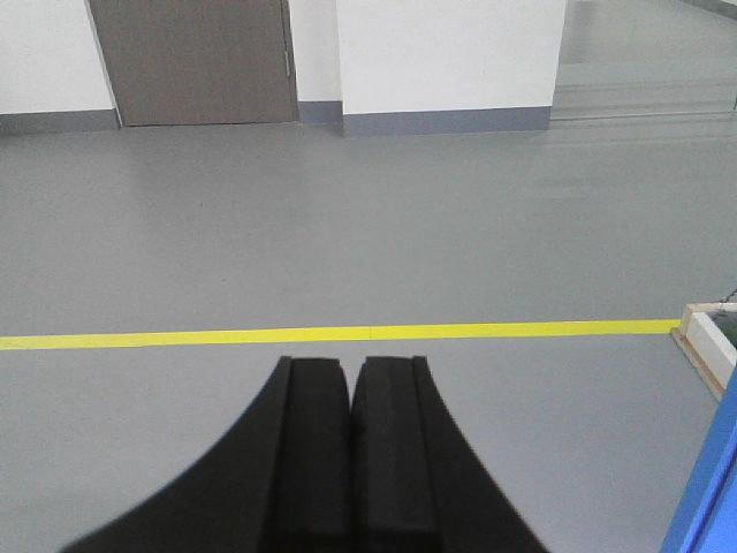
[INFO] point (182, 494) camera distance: 0.3 ft
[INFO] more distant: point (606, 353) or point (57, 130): point (57, 130)
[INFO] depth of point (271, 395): 0.4 ft
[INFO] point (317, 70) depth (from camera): 9.0 ft
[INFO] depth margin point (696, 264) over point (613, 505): 2.0 ft
